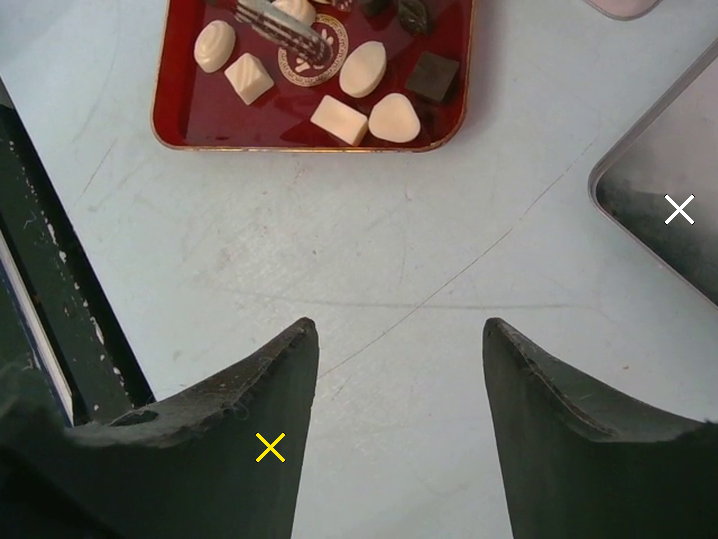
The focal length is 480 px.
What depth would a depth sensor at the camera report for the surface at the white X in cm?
26.5 centimeters
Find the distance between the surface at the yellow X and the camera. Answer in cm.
9.8 centimeters
